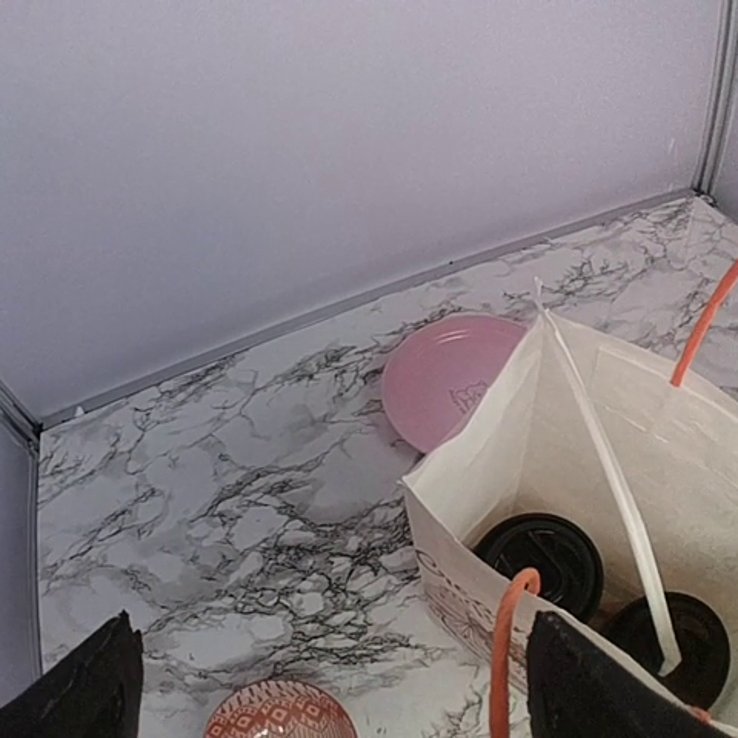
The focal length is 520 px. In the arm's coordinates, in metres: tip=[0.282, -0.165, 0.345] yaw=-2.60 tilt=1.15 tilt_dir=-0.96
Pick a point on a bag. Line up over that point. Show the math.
Bag: at (583, 408)
Where the gripper would land: (407, 725)
Gap right in the picture ~ 0.107 m
Gap up in the picture ~ 0.119 m
Picture right, in the arm's axes = (cos(yaw), sin(yaw)) = (cos(-2.60), sin(-2.60)) = (-0.857, -0.516)
Picture up, in the arm's axes = (-sin(yaw), cos(yaw)) = (0.516, -0.857)
Move = gap right * picture right + gap up * picture up = 0.107 * (-0.857, -0.516) + 0.119 * (0.516, -0.857) = (-0.030, -0.157) m
Goal = tip + move = (0.282, -0.165) + (-0.030, -0.157) = (0.252, -0.322) m
Length of the move = sqrt((-0.030)**2 + (-0.157)**2) = 0.160 m
Lined up already (within 0.02 m)? 0.160 >= 0.02, so no
